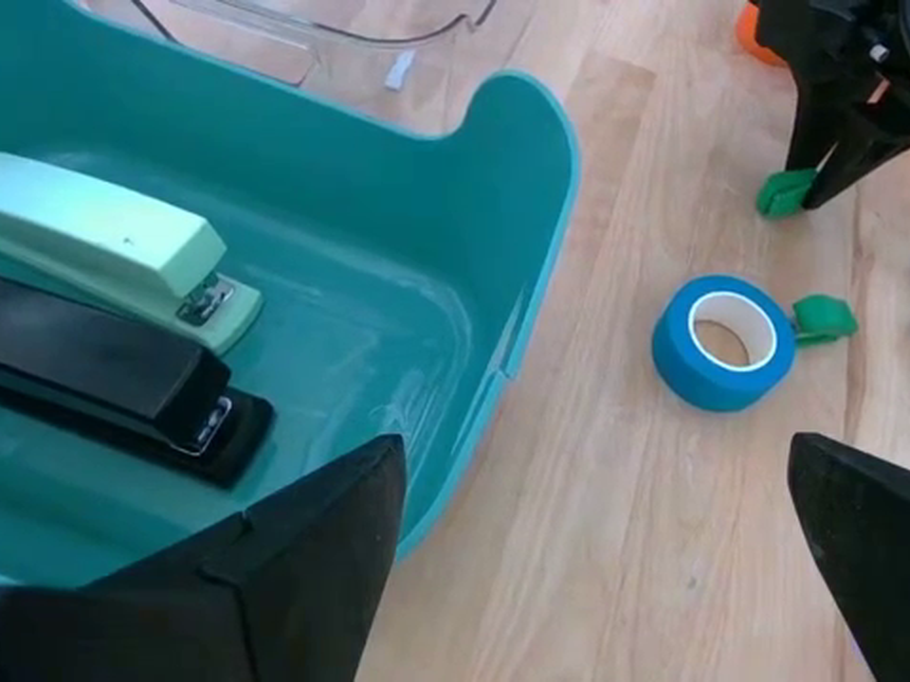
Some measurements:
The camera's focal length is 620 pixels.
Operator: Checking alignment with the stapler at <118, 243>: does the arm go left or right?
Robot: I'd say left.
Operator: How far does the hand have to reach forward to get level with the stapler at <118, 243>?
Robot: Approx. 0.118 meters.
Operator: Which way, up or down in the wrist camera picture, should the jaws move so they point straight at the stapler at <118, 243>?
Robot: Nudge it up.
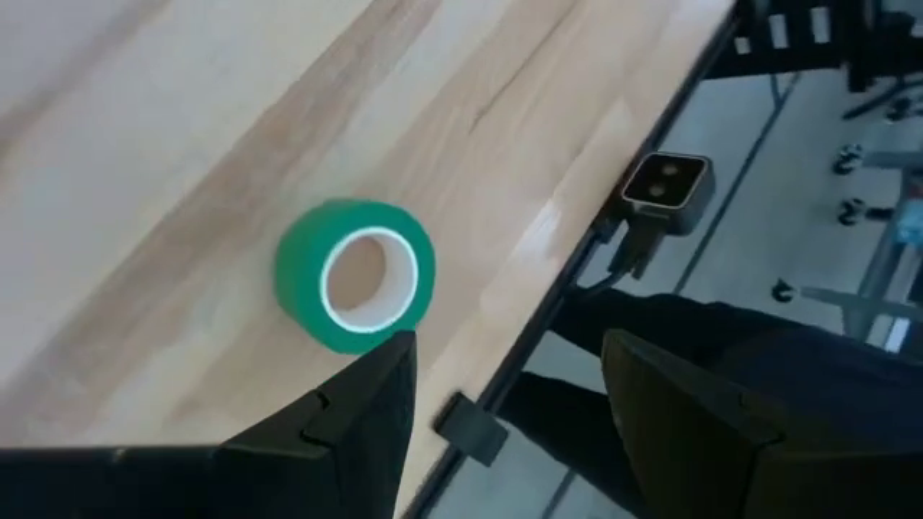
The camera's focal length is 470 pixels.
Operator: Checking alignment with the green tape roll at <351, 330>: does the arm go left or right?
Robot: I'd say left.
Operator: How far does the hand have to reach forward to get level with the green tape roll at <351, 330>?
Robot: Approx. 0.063 meters.
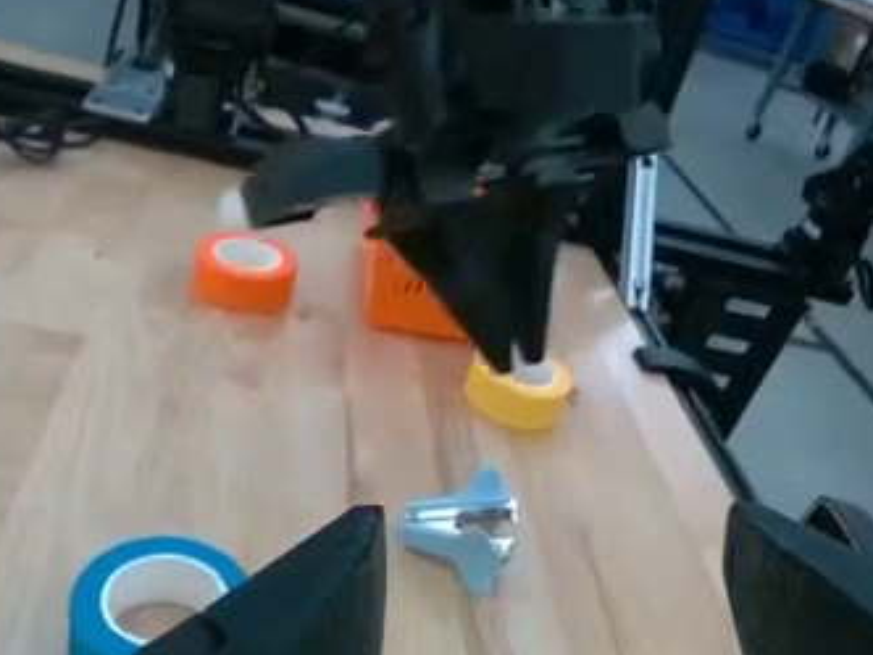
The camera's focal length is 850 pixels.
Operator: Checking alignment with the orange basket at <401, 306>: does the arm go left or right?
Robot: I'd say left.
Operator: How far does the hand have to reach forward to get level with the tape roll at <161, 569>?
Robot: Approx. 0.169 meters.
